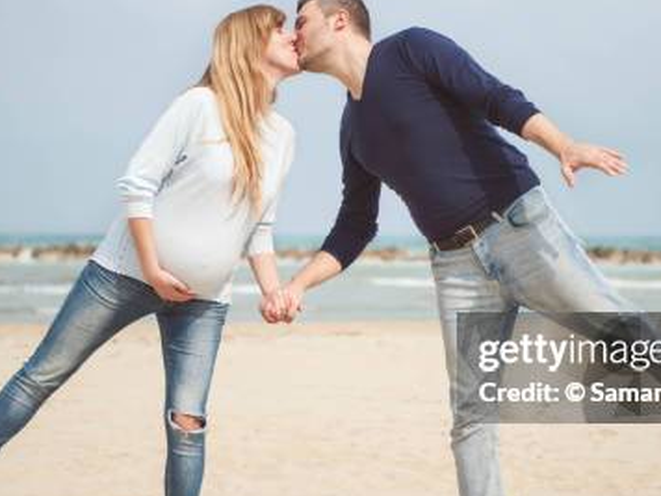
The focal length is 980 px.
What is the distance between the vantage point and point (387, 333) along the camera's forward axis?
16006mm

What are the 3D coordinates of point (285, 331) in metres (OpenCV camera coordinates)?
(-0.75, 1.38, 16.22)

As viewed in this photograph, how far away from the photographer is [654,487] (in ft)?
19.1

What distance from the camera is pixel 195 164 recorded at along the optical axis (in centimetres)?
386

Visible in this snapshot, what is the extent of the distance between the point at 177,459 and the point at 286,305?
80 cm

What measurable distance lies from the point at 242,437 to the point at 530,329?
6.67m

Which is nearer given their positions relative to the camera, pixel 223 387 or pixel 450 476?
pixel 450 476

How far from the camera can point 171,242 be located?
3.85 metres

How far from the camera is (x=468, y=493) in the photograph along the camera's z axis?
4094mm

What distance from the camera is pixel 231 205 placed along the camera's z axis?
12.8ft

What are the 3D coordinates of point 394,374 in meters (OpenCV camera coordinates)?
(0.72, 1.42, 11.01)

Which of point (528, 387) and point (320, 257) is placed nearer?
point (320, 257)

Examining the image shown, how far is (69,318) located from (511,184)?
1.84 meters

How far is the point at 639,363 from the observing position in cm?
362

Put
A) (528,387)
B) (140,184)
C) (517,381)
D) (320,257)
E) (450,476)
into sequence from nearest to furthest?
1. (140,184)
2. (320,257)
3. (450,476)
4. (528,387)
5. (517,381)

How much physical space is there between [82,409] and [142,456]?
2024mm

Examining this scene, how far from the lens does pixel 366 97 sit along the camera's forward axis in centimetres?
395

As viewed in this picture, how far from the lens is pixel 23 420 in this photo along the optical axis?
158 inches

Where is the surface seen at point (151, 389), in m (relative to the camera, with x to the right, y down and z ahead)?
(-1.80, 1.42, 9.87)

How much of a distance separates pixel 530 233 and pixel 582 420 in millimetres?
5091

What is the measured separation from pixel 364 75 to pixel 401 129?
284mm

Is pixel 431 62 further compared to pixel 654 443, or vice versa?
pixel 654 443

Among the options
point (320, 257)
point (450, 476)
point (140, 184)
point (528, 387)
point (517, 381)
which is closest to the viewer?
point (140, 184)
